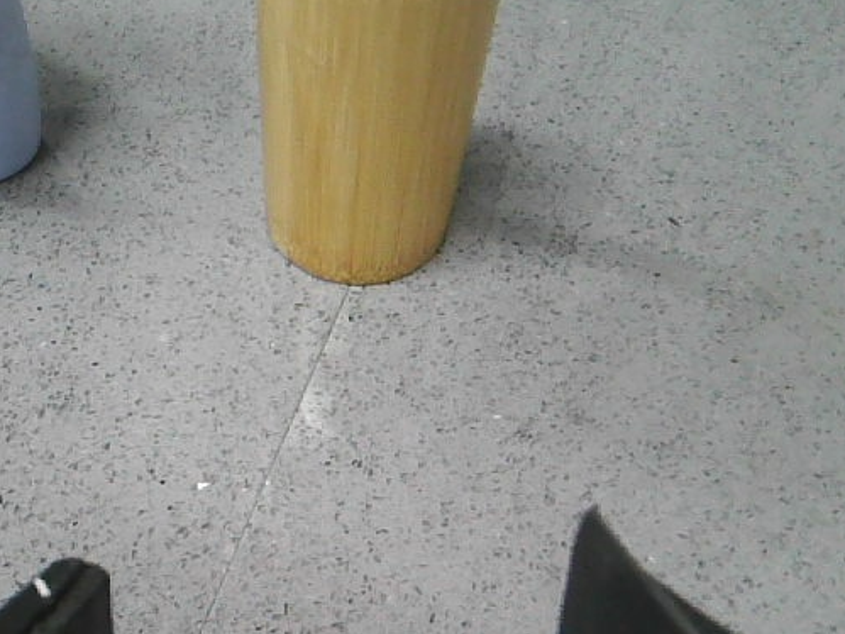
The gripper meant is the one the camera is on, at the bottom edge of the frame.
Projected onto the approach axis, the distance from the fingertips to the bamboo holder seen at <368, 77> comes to 0.184 meters.
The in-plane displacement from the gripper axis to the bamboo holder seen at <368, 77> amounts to 0.012 meters to the right and 0.069 meters up.
